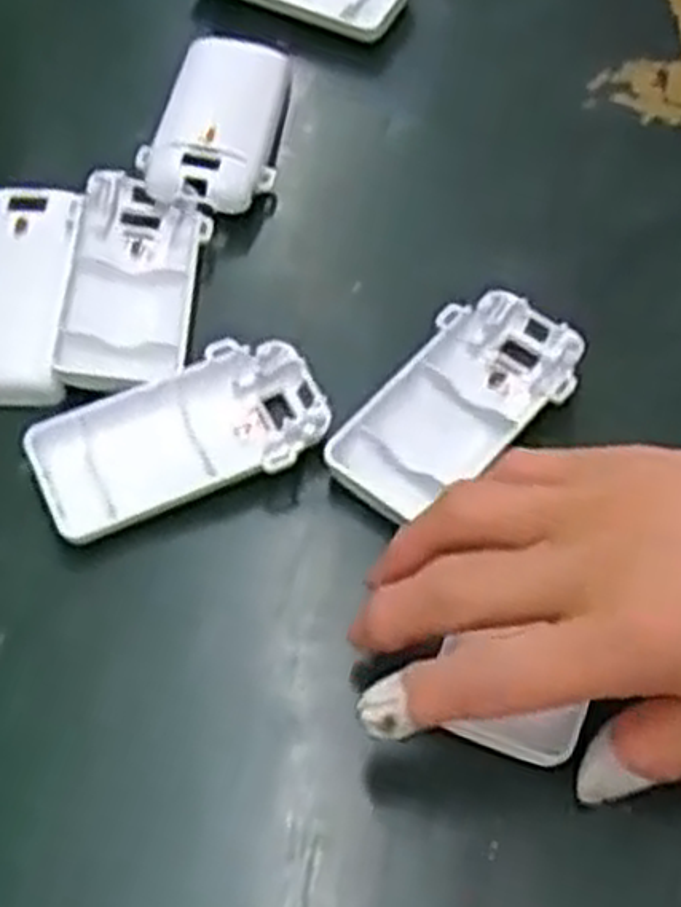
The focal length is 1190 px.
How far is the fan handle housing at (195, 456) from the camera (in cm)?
39.3
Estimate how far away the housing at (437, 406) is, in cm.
40.2
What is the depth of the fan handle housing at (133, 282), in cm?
42.6
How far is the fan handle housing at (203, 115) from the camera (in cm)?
46.8
